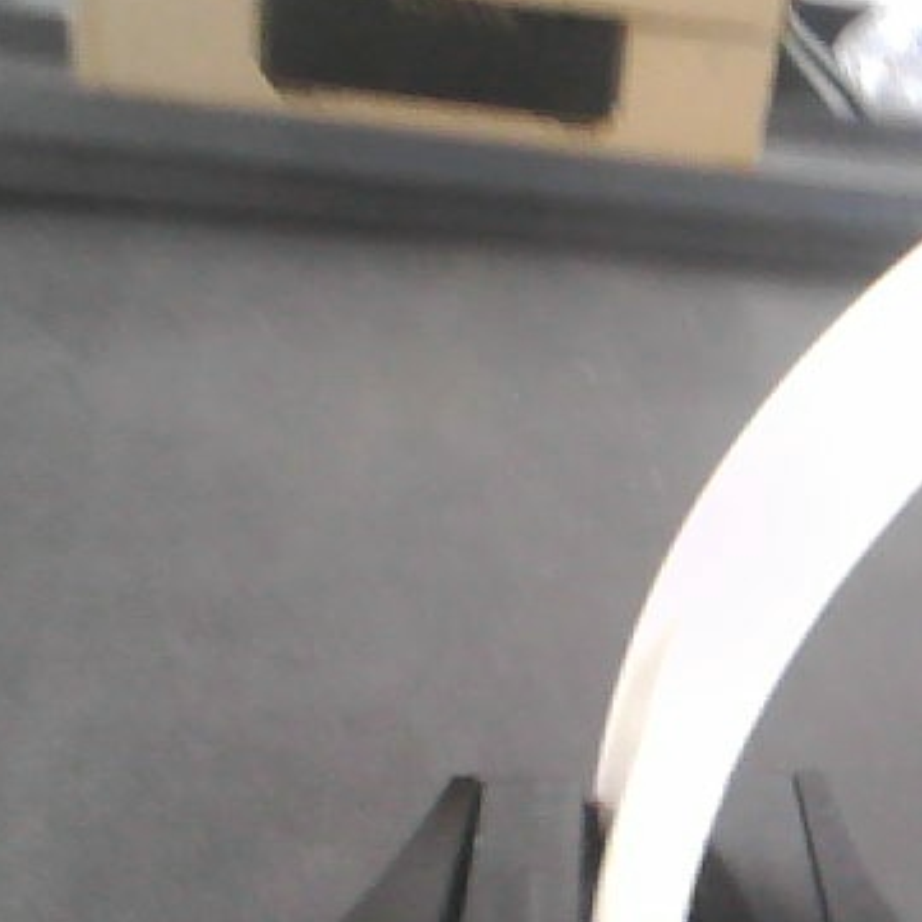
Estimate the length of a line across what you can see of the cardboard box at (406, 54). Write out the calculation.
True size ≈ 45.6 cm
Opposite edges: (75, 54), (772, 54)
Size in pixels = 772 − 75 = 697 px
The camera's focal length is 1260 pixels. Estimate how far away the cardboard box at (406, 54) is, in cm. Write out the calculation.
Depth = focal length × true size / size in pixels = 1260 × 45.6 / 697 = 82.4 cm
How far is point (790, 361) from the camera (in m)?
0.833
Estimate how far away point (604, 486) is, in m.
0.679
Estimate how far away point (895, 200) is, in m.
0.924
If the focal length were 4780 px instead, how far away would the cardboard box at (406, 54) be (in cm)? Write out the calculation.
Depth = focal length × true size / size in pixels = 4780 × 45.6 / 697 = 312.7 cm
